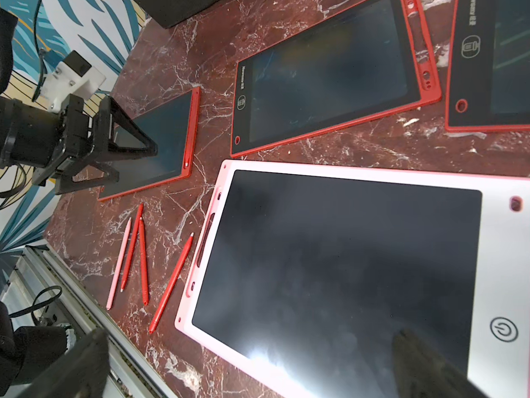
From the hand's current position, the pink-and-white tablet near column 338, row 255 is to the right.
Relative to the camera, the red stylus near column 185, row 250 sits at a depth of thirty-five centimetres.
The red tablet near column 341, row 75 is located twenty-eight centimetres from the end effector's fingertips.
